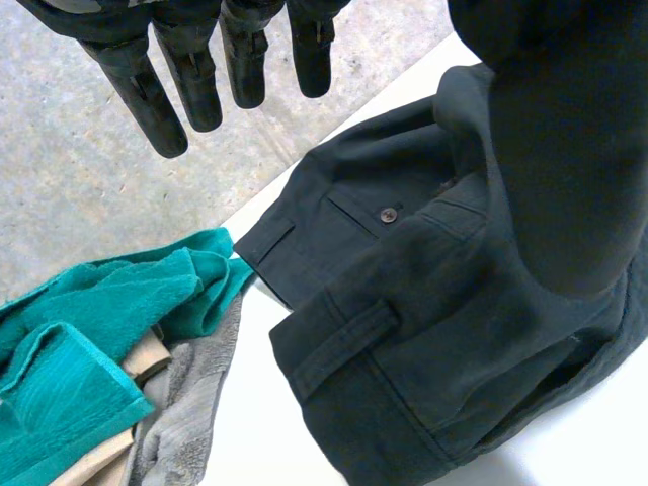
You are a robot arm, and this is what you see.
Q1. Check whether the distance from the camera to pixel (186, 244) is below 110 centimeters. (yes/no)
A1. yes

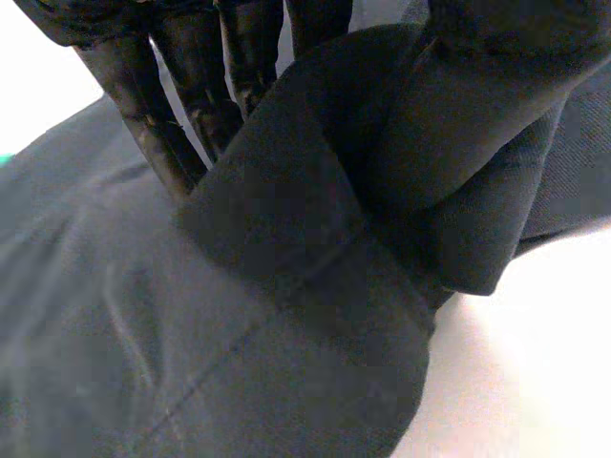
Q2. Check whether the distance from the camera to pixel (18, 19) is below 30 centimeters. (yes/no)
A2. no

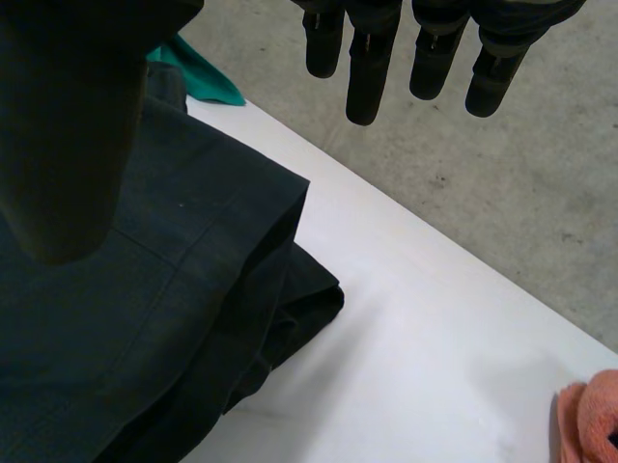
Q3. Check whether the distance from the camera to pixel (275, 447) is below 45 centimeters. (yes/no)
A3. yes

